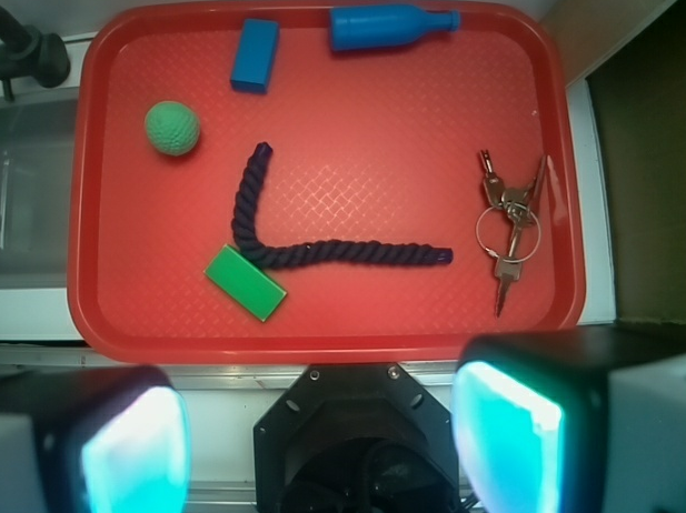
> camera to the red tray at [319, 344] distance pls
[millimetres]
roughly 278 millimetres
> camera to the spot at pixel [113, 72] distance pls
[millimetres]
roughly 302 millimetres
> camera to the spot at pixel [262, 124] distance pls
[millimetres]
roughly 306 millimetres
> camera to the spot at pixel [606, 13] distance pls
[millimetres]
roughly 248 millimetres
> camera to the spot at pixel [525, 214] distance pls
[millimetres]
roughly 305 millimetres
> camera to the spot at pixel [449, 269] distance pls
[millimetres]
roughly 301 millimetres
